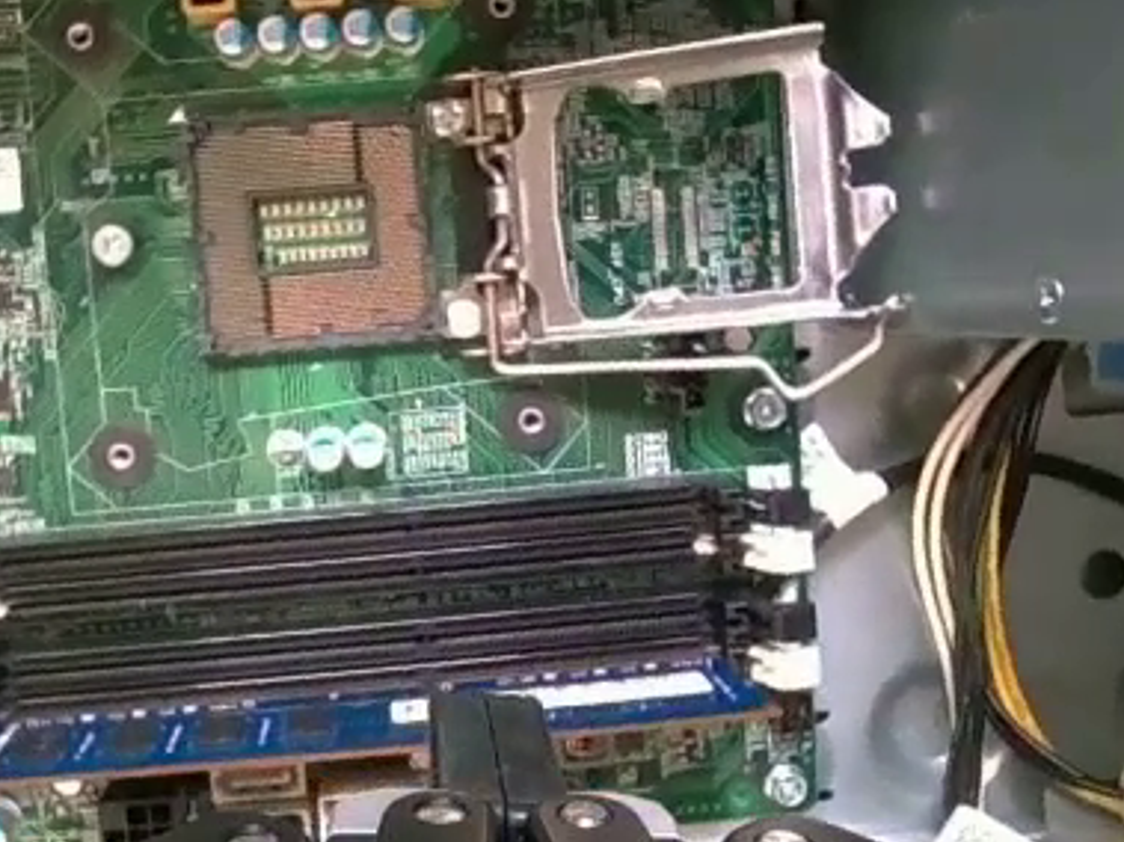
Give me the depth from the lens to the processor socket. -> 21.1 centimeters.
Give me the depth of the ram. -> 20.0 centimeters.
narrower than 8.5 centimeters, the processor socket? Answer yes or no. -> Yes.
